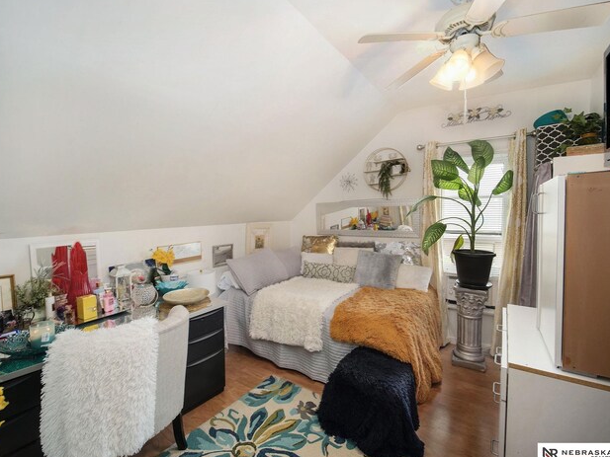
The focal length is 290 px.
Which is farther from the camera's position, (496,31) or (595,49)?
(595,49)

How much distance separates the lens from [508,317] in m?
1.74

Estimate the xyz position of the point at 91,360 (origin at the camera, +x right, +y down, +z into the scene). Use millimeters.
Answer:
(-879, 544, 1191)

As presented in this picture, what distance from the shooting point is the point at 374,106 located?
2.95m

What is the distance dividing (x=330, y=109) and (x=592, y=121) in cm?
199

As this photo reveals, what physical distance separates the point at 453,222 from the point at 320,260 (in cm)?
154

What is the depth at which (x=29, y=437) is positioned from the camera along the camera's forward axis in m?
1.34

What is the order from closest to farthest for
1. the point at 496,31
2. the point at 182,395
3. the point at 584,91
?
the point at 496,31 → the point at 182,395 → the point at 584,91

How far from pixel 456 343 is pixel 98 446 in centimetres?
296

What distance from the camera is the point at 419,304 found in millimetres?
2565

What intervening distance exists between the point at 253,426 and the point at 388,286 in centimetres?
174

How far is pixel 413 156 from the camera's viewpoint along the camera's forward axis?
11.2ft

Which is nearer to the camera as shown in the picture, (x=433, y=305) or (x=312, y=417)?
(x=312, y=417)

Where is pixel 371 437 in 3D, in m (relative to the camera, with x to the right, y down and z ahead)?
(0.40, 1.25, 1.76)

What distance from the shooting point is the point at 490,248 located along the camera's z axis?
3068 millimetres

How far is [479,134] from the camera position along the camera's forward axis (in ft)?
10.0

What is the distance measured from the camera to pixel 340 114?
2729mm

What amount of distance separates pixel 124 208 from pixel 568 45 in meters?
3.37

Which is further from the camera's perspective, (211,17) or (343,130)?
(343,130)

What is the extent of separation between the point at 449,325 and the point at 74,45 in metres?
3.75

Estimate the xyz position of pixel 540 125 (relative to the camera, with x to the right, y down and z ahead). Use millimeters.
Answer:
(2097, -919, 2618)

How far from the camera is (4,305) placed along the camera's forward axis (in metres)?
1.72

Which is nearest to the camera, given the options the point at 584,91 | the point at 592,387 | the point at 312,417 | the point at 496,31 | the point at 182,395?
the point at 592,387
